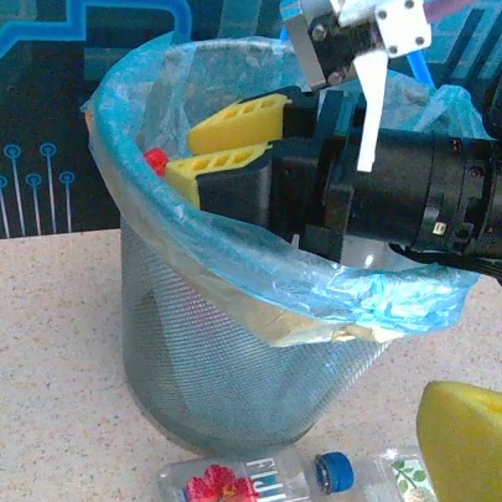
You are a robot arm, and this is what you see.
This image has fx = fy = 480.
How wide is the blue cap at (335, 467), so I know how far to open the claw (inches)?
1.2 inches
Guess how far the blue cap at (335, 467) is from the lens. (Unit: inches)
15.7 inches
